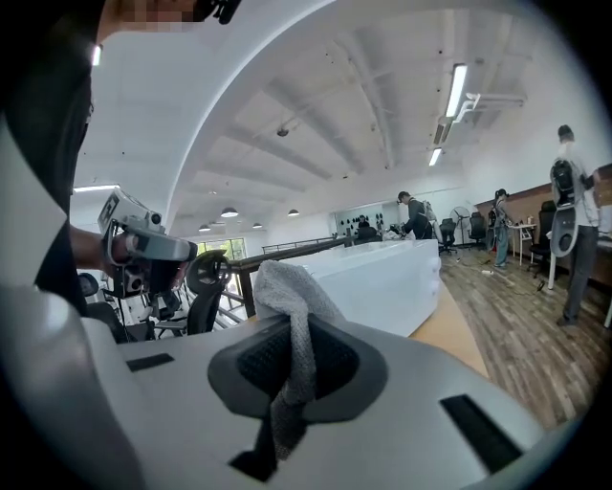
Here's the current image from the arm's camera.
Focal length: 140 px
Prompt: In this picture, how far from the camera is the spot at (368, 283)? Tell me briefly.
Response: I'd say 0.20m.

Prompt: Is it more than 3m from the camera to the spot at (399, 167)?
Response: Yes

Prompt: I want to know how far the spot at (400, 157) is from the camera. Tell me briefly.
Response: That's 4.09m.

